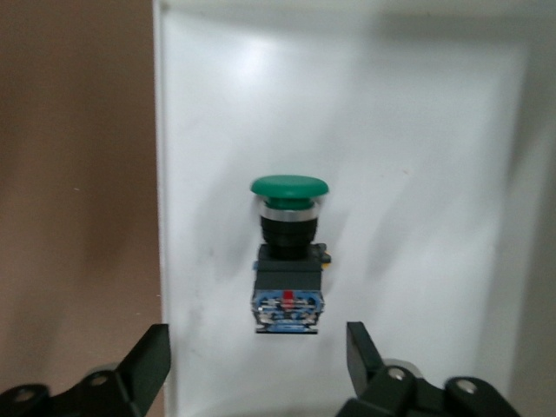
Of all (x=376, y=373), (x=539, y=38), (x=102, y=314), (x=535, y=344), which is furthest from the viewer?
(x=102, y=314)

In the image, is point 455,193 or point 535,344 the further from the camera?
point 535,344

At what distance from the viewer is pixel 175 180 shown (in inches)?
8.92

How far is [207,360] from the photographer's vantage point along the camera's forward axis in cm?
25.2

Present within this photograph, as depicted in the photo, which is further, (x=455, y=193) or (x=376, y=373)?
(x=455, y=193)

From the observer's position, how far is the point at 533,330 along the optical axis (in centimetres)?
24.6

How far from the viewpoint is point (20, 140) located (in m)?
0.256

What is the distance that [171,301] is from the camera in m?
0.243

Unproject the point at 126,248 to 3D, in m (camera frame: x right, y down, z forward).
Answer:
(-0.126, 0.031, 0.274)

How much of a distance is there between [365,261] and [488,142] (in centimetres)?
11.3

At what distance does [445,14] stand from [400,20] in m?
0.027

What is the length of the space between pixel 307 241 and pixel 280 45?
0.123 m

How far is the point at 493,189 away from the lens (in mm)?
226

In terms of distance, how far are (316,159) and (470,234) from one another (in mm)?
119

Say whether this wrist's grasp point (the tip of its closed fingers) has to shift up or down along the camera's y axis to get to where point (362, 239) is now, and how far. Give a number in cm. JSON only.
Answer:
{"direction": "up", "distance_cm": 3.9}

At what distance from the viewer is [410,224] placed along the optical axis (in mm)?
231

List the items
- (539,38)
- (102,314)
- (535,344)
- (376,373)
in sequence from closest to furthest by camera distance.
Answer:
1. (376,373)
2. (539,38)
3. (535,344)
4. (102,314)

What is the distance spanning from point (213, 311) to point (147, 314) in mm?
78

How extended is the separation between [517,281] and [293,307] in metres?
0.172

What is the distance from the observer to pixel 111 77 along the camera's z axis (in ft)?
0.812

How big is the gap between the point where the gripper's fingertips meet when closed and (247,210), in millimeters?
89

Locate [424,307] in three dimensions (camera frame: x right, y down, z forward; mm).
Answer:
(105, 71, 243)

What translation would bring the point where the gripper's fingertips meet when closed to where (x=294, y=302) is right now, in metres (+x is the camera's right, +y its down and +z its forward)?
(0.019, -0.009, 0.019)

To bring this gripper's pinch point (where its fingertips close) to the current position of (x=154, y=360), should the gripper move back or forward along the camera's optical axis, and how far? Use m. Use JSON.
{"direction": "back", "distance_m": 0.031}

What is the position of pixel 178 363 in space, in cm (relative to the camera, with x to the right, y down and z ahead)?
(-7.7, 11.6, 25.3)

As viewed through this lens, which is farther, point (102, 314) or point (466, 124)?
point (102, 314)

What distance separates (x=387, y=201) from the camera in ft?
0.748
